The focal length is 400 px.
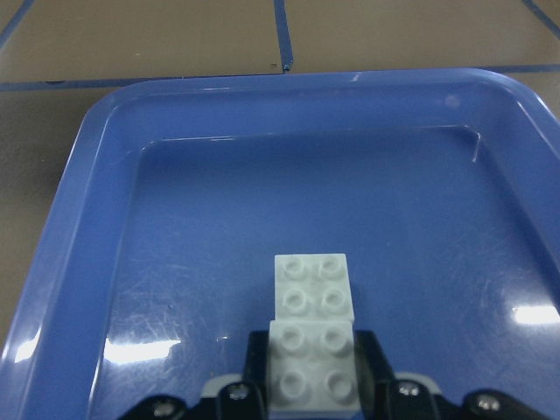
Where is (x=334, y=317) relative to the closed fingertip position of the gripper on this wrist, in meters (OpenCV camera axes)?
(0.009, -0.016, 0.004)

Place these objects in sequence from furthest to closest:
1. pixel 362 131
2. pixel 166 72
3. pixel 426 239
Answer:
pixel 166 72 → pixel 362 131 → pixel 426 239

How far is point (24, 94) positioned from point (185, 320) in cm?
22.8

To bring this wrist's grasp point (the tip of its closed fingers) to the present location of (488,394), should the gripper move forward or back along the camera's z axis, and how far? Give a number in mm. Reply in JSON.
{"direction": "back", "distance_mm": 52}

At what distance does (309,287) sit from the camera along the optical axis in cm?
17.2

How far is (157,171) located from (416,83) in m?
0.169

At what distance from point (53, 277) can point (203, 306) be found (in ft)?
0.209

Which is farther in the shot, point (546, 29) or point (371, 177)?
point (546, 29)

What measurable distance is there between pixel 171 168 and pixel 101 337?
10.6cm

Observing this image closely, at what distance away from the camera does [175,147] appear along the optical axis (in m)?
0.258

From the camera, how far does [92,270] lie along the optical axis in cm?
18.9

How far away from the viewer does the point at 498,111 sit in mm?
250

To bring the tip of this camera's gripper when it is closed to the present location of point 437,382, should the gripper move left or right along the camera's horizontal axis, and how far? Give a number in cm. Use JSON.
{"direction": "right", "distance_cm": 5.2}

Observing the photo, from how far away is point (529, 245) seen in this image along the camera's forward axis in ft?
0.690

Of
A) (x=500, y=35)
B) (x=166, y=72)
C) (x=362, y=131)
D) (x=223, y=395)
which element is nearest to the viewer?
(x=223, y=395)

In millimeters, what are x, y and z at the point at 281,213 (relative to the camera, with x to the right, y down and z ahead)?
(-2, 4, 224)

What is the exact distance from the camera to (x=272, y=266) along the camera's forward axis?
20.3 cm

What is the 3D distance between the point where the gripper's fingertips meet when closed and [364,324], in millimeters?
35

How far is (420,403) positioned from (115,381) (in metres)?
0.125

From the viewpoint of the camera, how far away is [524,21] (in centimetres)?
36.9

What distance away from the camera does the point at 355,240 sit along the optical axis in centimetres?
21.3

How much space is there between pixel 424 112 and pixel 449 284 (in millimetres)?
121

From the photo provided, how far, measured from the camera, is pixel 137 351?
0.176 metres

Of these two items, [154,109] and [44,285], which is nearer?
[44,285]

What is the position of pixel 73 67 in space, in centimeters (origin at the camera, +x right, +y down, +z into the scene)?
(-16.7, -11.0, 31.9)

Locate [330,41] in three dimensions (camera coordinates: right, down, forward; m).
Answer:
(0.038, -0.141, 0.345)
